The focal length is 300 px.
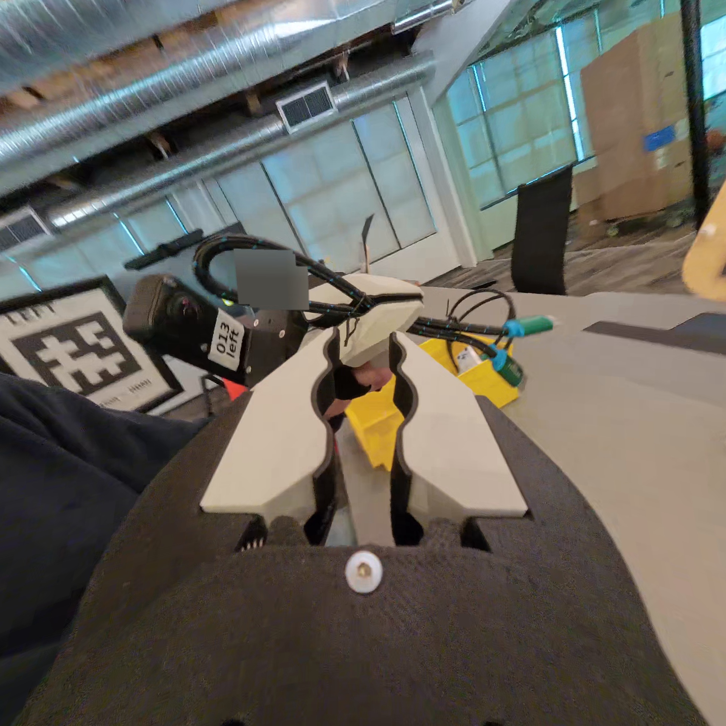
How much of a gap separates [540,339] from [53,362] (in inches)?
40.13

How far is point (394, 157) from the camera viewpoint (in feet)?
16.02

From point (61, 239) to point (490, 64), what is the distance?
6469 millimetres

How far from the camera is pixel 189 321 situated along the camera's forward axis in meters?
0.20

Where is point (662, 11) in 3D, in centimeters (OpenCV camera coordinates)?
(327.1, -384.1, 332.5)

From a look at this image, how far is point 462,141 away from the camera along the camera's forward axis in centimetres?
477.3

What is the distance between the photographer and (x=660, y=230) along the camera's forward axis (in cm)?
295.5

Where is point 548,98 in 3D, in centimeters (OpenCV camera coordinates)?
(292.4, -415.5, 479.2)

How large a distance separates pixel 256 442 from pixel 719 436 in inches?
19.39

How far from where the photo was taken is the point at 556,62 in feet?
15.23

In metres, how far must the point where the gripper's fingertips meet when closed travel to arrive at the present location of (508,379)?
0.14

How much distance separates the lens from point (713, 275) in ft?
0.98

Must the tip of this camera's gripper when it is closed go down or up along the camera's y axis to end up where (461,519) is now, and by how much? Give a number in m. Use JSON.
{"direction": "down", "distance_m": 0.047}

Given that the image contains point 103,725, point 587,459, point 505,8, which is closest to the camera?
point 103,725

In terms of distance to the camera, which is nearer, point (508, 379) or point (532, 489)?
point (532, 489)

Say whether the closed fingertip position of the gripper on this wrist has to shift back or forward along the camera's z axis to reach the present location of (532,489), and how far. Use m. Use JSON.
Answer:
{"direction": "back", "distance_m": 0.085}

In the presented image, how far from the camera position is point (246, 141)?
3831mm

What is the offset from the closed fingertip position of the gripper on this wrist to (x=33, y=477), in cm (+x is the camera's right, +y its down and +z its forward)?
(-27.4, 10.9, 10.0)

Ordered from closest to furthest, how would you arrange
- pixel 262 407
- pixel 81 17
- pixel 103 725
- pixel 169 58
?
1. pixel 103 725
2. pixel 262 407
3. pixel 81 17
4. pixel 169 58

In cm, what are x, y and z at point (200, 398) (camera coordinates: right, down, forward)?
(-250.0, 54.9, 467.7)

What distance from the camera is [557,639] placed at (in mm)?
43

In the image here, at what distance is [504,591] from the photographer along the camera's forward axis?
4.7 cm

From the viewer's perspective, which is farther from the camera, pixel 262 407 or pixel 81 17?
pixel 81 17

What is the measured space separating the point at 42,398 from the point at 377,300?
355 millimetres

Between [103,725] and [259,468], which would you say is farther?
[259,468]

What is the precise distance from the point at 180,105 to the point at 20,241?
2.73m

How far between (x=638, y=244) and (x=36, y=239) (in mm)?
6552
